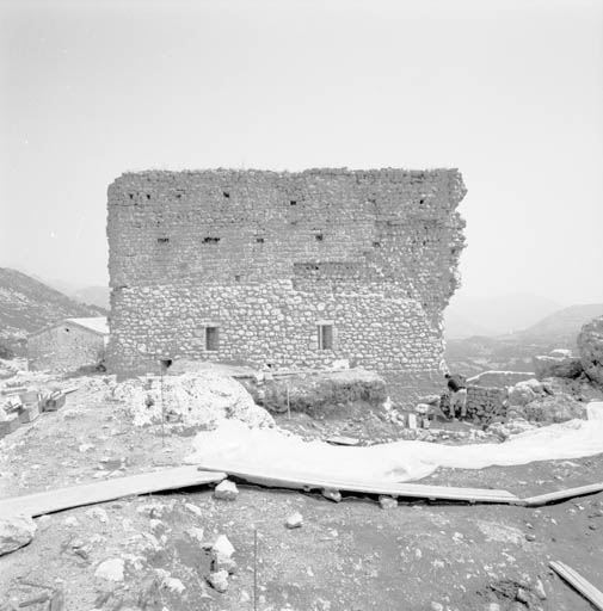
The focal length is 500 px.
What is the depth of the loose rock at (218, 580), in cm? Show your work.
Edge pixels: (220, 570), (220, 592)
Physical size ≈ 19.6 cm
Apparent size = 592 - 570 = 22 px
Distance from the camera = focal length * physical size / apparent size = 500 * 19.6 / 22 = 445.5 cm
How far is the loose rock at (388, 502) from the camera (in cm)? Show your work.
Edge pixels: (378, 502), (398, 502)
Physical size ≈ 24.2 cm
Apparent size = 398 - 378 = 20 px
Distance from the camera = focal length * physical size / apparent size = 500 * 24.2 / 20 = 605.0 cm
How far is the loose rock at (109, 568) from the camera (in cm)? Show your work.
Edge pixels: (95, 569), (124, 569)
Physical size ≈ 24.6 cm
Apparent size = 124 - 95 = 29 px
Distance from the camera = focal length * physical size / apparent size = 500 * 24.6 / 29 = 424.1 cm
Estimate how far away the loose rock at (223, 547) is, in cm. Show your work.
Edge pixels: (215, 539), (233, 553)
Physical size ≈ 22.3 cm
Apparent size = sqrt((233 - 215)^2 + (553 - 539)^2) = 23 px
Distance from the camera = focal length * physical size / apparent size = 500 * 22.3 / 23 = 484.8 cm
